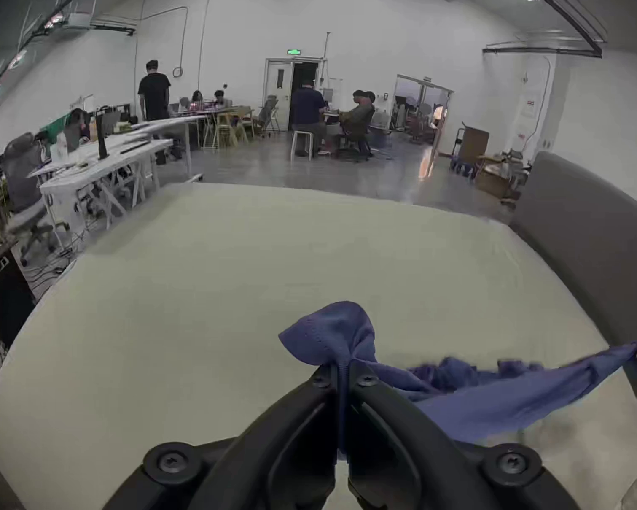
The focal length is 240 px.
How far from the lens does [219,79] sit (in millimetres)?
5075

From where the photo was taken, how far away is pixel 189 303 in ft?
1.694

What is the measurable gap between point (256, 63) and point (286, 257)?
6712mm

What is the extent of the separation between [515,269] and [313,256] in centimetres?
80.9

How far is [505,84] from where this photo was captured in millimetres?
4458

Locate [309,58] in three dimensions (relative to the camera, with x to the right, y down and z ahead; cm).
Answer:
(-35.5, -502.6, 482.8)

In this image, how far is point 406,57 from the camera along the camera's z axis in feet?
15.219

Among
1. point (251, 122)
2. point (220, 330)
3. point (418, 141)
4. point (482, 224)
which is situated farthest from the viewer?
point (418, 141)

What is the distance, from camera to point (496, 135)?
5469 millimetres

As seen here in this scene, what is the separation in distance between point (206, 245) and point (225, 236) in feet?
0.244

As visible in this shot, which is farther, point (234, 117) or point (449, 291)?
point (234, 117)

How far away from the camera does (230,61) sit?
4.791m

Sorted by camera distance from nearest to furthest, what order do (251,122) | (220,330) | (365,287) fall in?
(220,330) → (365,287) → (251,122)

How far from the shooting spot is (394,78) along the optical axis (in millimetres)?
5029

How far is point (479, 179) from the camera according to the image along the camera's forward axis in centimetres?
372.2

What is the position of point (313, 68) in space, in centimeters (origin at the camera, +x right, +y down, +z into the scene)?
(-24.6, -478.4, 500.3)

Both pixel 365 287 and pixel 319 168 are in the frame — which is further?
pixel 319 168

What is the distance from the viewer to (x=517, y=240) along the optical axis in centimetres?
97.6

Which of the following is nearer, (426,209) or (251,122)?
(426,209)

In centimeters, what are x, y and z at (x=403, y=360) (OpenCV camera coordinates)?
(17.0, 21.7, 43.9)

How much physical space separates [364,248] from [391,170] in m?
3.503

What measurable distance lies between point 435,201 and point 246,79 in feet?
18.857

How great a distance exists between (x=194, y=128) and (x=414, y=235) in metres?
4.927
